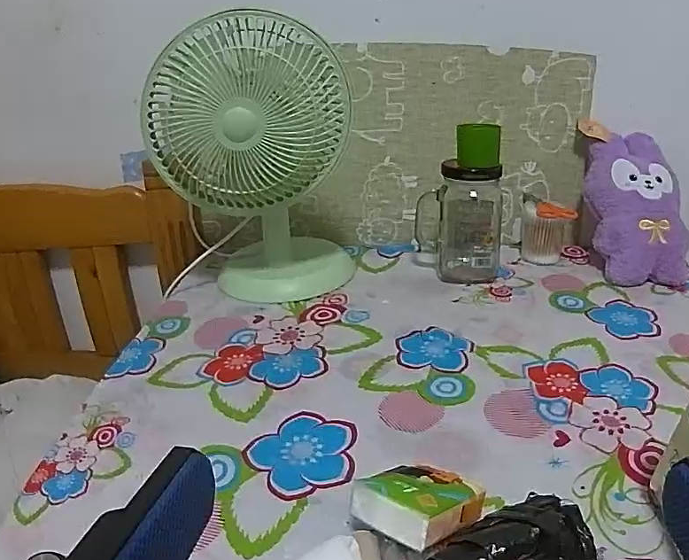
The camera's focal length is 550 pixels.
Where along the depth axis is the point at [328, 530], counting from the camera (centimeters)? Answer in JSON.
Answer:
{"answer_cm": 31.7}
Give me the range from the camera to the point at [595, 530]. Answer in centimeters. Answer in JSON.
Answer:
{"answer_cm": 28.8}
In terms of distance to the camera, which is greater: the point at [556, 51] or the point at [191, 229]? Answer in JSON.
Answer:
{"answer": "point at [191, 229]"}
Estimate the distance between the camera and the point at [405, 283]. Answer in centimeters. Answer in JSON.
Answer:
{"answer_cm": 64.9}
